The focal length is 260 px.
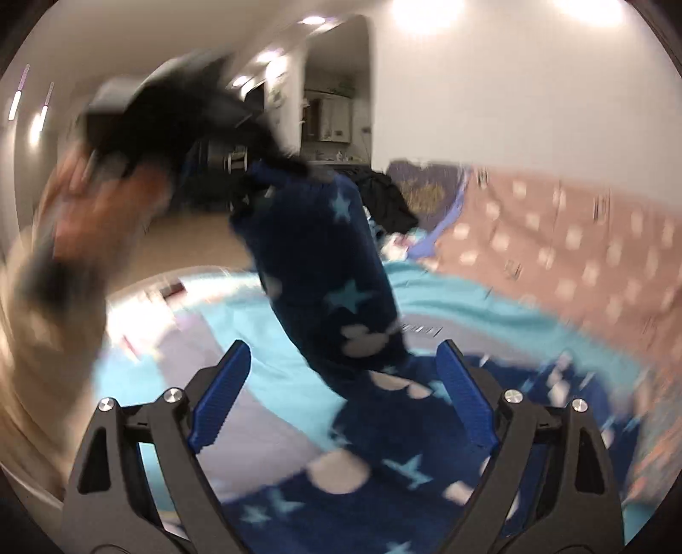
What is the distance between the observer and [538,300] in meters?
0.595

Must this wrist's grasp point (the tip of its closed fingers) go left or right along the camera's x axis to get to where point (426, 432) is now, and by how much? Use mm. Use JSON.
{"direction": "right", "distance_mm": 87}

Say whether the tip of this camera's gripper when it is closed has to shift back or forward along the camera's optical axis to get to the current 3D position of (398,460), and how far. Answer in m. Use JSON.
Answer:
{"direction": "forward", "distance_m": 0.076}

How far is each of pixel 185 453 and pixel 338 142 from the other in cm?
359.8

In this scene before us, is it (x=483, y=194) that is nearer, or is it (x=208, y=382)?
(x=208, y=382)

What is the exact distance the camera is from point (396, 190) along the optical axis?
3.774ft

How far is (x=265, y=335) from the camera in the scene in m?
0.557

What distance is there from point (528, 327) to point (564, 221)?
56.4cm

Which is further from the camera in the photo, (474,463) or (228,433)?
(228,433)

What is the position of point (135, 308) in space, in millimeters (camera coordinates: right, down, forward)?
(-590, 102, 564)

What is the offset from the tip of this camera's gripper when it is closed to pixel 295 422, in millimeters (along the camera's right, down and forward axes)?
(-64, 158, 169)

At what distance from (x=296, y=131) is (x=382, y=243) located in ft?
6.533

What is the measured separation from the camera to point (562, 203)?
2.511 ft

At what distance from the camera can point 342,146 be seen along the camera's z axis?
10.578ft

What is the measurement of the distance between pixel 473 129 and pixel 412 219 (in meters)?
0.605

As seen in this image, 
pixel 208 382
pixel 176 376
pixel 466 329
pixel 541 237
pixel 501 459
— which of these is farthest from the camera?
pixel 541 237

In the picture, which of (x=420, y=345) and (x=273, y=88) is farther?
(x=273, y=88)

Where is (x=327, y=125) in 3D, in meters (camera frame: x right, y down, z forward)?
(-0.217, -1.909, 3.012)

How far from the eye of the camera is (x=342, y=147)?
3230mm

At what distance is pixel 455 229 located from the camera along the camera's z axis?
1.018 metres

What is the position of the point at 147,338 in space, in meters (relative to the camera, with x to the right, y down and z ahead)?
(-0.465, 0.156, 0.479)

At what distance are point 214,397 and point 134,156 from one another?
11.2 centimetres

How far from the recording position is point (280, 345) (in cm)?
53.2

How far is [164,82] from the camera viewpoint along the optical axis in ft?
0.271

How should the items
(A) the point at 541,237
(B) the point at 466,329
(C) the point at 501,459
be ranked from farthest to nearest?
1. (A) the point at 541,237
2. (B) the point at 466,329
3. (C) the point at 501,459

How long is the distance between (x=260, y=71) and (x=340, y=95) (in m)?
1.117

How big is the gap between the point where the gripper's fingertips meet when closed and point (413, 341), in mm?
369
